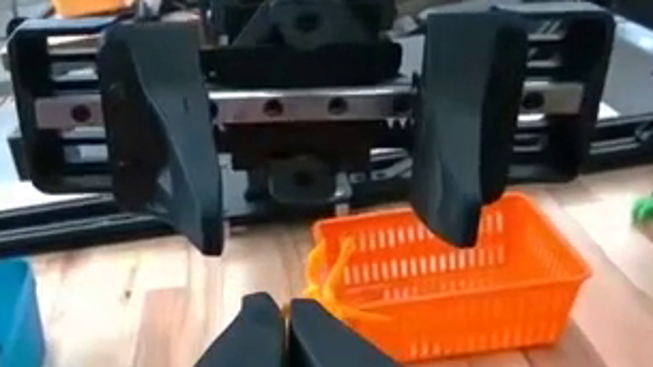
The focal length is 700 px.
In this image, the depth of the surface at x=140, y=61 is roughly 18.6 centimeters.
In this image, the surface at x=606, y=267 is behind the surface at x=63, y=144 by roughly 29.9 centimeters.
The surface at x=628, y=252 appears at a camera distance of 53.9 centimeters.
